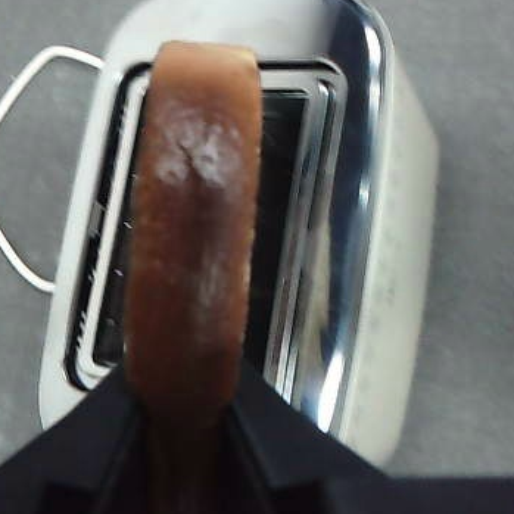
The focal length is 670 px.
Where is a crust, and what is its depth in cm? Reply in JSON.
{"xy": [192, 233], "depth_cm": 8.8}
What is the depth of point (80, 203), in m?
0.35
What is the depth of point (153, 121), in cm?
9.1
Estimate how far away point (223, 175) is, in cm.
8.8
